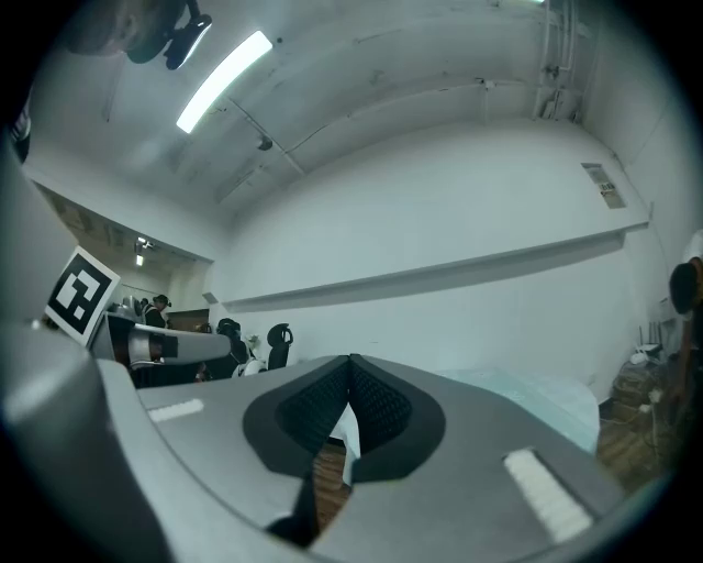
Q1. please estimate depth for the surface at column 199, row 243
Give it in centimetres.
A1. 203 cm.

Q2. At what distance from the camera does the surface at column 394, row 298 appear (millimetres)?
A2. 1275 mm.

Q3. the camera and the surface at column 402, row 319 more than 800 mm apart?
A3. Yes.

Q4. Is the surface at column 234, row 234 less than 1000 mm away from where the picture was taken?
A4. No.

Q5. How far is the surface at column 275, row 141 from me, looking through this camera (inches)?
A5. 58 in.

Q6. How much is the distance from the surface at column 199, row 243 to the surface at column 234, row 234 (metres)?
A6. 0.63 m.

